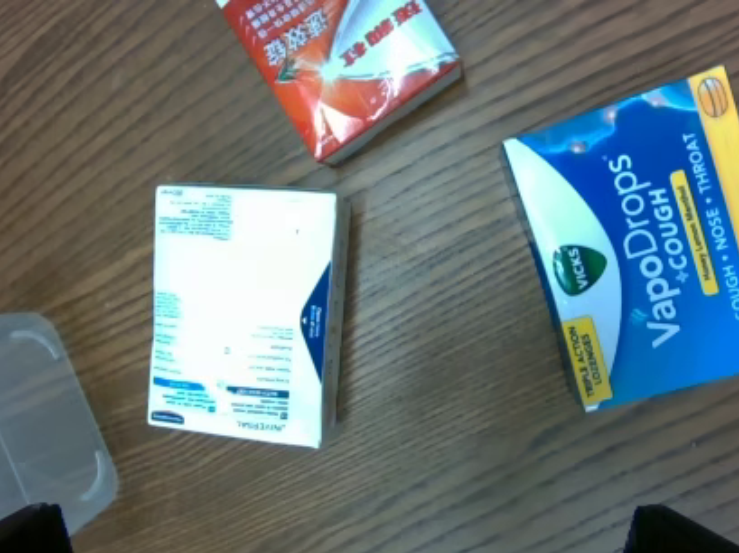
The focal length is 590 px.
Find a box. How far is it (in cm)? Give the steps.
Pixel: (658, 264)
Edge pixels: (613, 105), (695, 384)
Size in the image = √((695 - 613)² + (384 - 105)²) = 291 px
Real size ≈ 11.0 cm
Depth = focal length · real size / size in the image = 590 · 11.0 / 291 = 22.3 cm
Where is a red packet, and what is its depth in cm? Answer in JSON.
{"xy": [356, 56], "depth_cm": 23.4}
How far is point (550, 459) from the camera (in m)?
0.26
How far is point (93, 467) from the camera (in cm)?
29.9
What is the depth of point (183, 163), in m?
0.29
